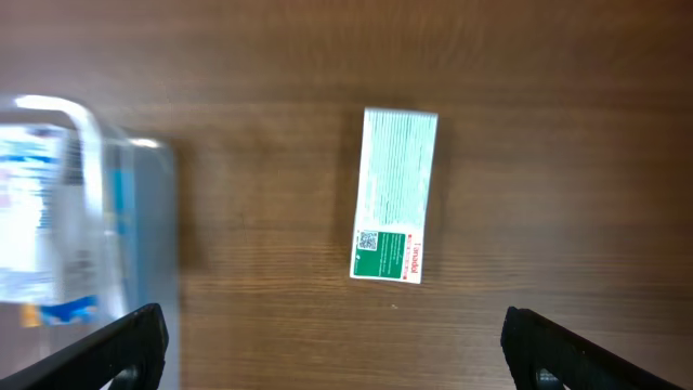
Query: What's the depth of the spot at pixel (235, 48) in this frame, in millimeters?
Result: Around 266 millimeters.
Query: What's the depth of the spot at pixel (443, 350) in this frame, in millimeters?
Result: Around 279 millimeters.
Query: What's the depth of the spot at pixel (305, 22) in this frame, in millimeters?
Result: Around 264 millimeters.
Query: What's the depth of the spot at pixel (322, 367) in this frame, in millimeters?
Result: Around 281 millimeters.
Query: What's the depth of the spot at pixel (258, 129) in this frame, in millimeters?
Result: Around 270 millimeters.
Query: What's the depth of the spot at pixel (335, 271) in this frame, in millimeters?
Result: Around 276 millimeters.
